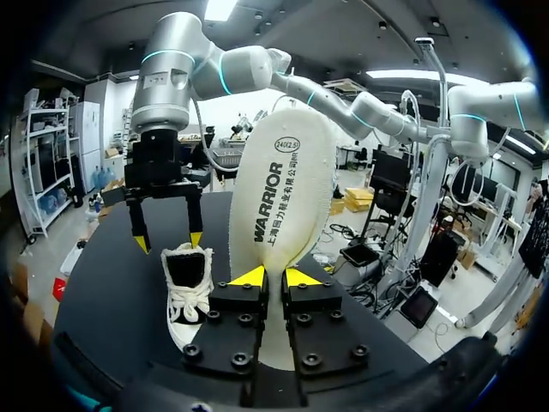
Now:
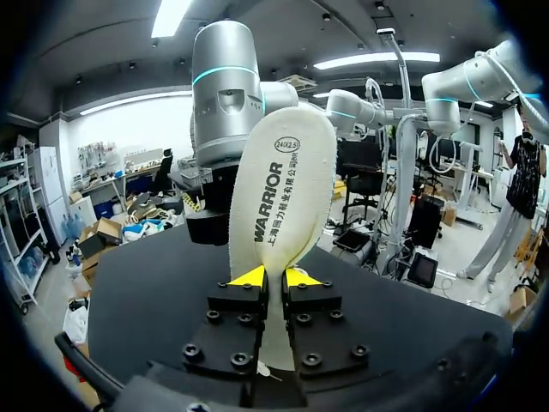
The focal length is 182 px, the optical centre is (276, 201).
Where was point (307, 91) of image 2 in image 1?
hidden
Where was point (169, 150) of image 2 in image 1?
[212, 127]
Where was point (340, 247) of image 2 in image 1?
[346, 258]
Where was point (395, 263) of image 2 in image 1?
[396, 290]
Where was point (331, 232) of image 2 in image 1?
[347, 241]
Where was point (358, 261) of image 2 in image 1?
[358, 277]
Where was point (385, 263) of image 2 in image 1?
[386, 287]
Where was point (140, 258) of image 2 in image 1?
[145, 214]
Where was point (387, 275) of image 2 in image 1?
[383, 301]
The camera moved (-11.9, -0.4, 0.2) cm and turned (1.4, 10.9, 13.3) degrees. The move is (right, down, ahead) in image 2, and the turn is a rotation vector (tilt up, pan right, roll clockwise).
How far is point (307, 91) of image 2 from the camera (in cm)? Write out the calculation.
Match in image 1: hidden, so can't triangulate
Depth ≈ 521.6 cm
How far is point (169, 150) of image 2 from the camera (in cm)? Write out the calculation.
Match in image 1: (212, 127)
Lens distortion: too large to triangulate
Depth ≈ 307.3 cm
